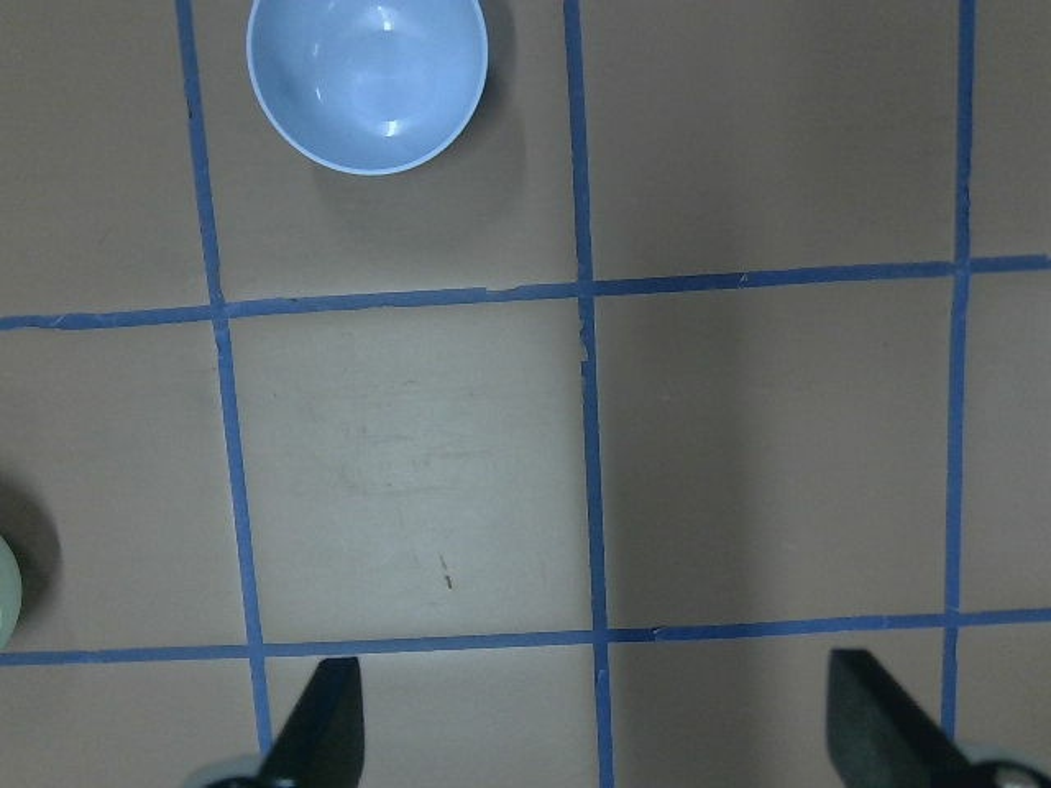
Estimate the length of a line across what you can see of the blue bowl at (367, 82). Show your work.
True size ≈ 12.9 cm
Edges: (253, 87), (481, 87)
Size in pixels = 481 - 253 = 228 px
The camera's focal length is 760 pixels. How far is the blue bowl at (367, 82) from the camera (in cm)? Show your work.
Distance from the camera = focal length * true size / size in pixels = 760 * 12.9 / 228 = 43.0 cm
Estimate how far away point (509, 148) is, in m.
0.482
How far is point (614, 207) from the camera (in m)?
0.486
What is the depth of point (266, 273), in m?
0.497
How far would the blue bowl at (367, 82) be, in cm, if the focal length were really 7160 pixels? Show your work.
Distance from the camera = focal length * true size / size in pixels = 7160 * 12.9 / 228 = 405.1 cm
